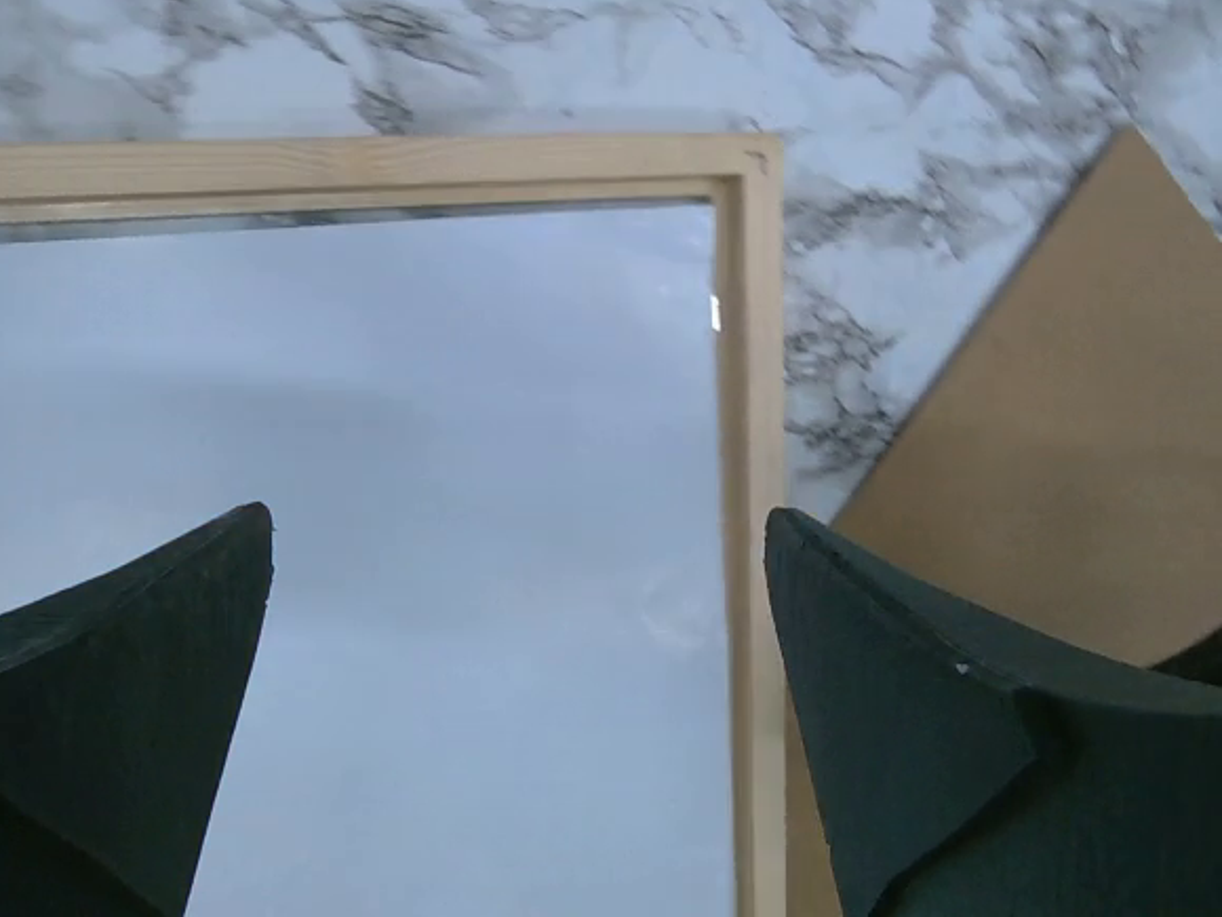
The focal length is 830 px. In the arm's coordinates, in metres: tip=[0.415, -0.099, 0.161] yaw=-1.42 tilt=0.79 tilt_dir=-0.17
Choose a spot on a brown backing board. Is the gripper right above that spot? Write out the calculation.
Brown backing board: pixel (1046, 485)
Spot straight below the gripper: (408, 423)
Offset right in the image ≈ 0.285 m
Offset up in the image ≈ -0.040 m
Image right, in the arm's axes = (cos(yaw), sin(yaw)) = (cos(-1.42), sin(-1.42)) = (0.150, -0.989)
Image up, in the arm's axes = (-sin(yaw), cos(yaw)) = (0.989, 0.150)
Move = offset right × image right + offset up × image up = 0.285 × (0.150, -0.989) + (-0.040) × (0.989, 0.150) = (0.003, -0.288) m
Goal = tip + move = (0.415, -0.099) + (0.003, -0.288) = (0.418, -0.387) m
Distance to move = √(0.003² + (-0.288)²) = 0.288 m
Lined up (within 0.02 m)? 0.288 ≥ 0.02, so no
